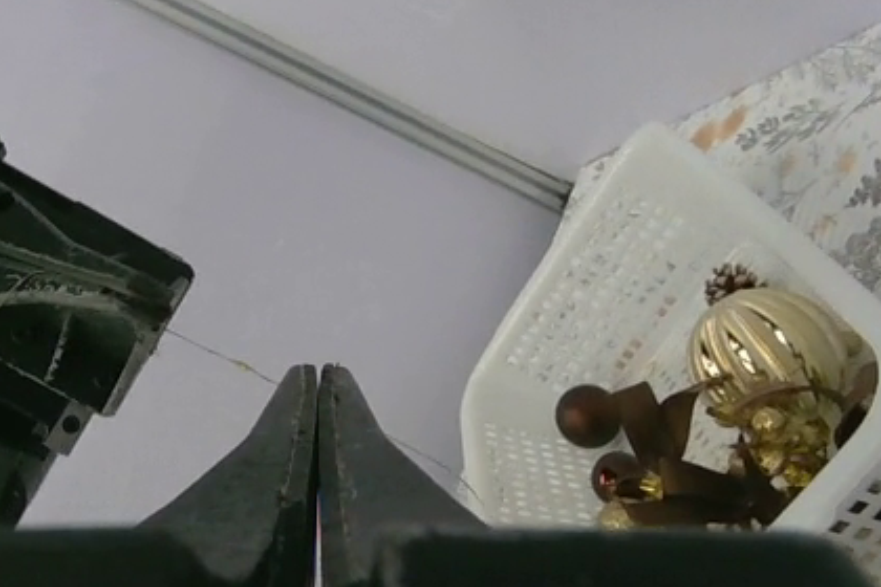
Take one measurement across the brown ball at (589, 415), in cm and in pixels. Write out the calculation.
Actual size: about 4.6 cm
Edge pixels: (589, 384), (589, 447)
Size in the image = 447 - 384 = 63 px
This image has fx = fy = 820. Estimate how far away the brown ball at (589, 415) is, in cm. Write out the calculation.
Distance from the camera = focal length * actual size / size in the image = 820 * 4.6 / 63 = 59.9 cm
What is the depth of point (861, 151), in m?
0.505
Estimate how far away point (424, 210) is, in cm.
98.8
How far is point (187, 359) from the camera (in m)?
0.923
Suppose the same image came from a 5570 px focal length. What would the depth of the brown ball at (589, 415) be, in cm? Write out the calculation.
Distance from the camera = focal length * actual size / size in the image = 5570 * 4.6 / 63 = 406.7 cm
